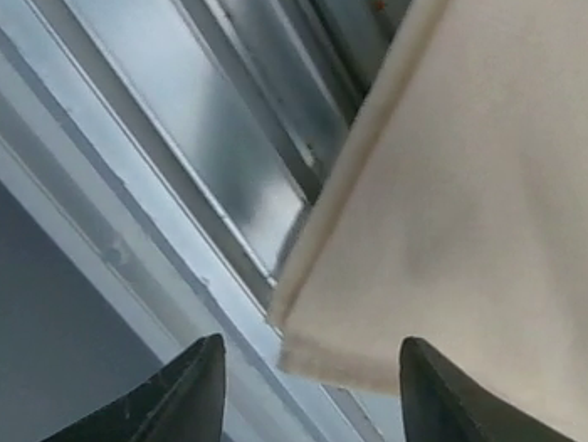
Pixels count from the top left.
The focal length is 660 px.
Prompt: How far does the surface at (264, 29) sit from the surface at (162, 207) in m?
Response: Approx. 0.055 m.

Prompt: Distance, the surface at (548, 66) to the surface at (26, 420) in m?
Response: Approx. 0.206 m.

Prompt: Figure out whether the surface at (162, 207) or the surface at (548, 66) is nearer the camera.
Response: The surface at (548, 66).

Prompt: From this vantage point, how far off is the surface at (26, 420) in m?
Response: Approx. 0.234 m.

